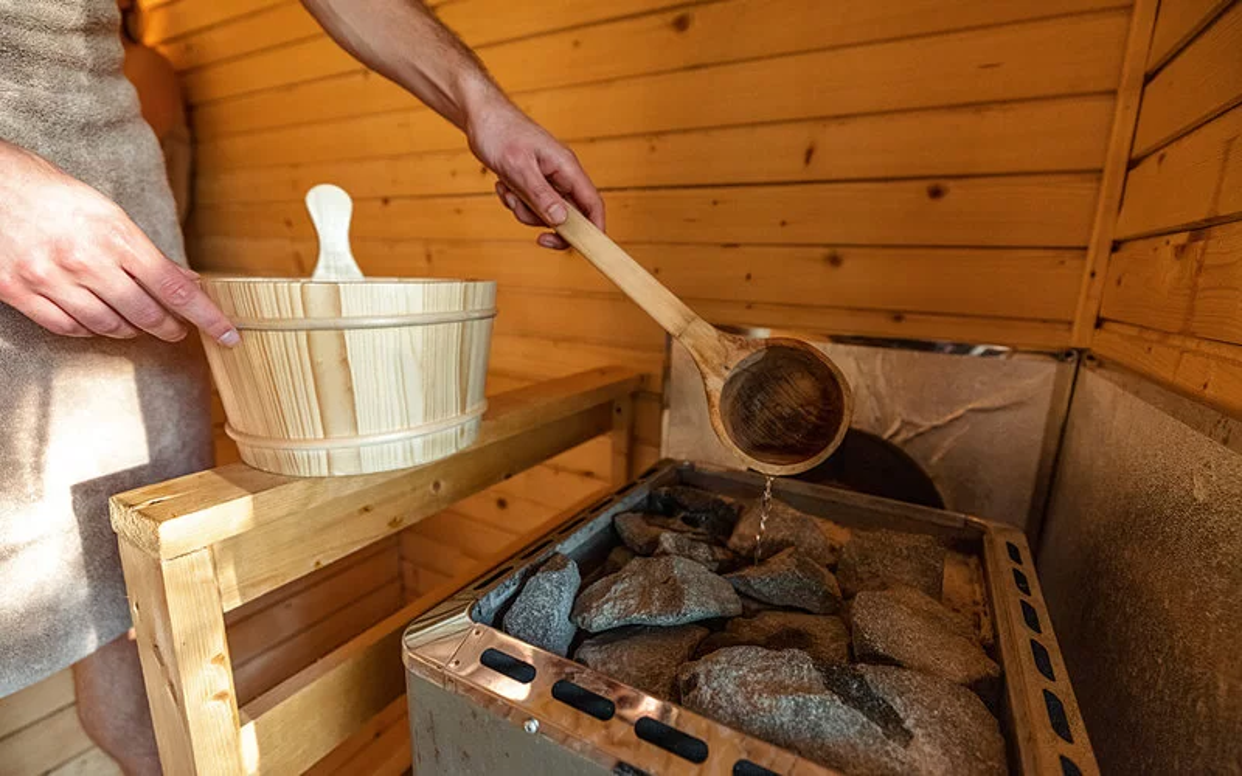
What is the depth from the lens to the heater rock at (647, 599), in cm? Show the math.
Opposite edges: (571, 614), (740, 599)
Actual size across the line of sight ≈ 19.1 cm
Apparent size = √((740 − 571)² + (614 − 599)²) = 170 px
Focal length ≈ 600 px
Depth = focal length × actual size ÷ apparent size = 600 × 19.1 ÷ 170 = 67.4 cm
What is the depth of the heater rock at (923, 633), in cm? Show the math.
Opposite edges: (848, 622), (995, 661)
Actual size across the line of sight ≈ 15.6 cm
Apparent size = √((995 − 848)² + (661 − 622)²) = 152 px
Depth = focal length × actual size ÷ apparent size = 600 × 15.6 ÷ 152 = 61.6 cm
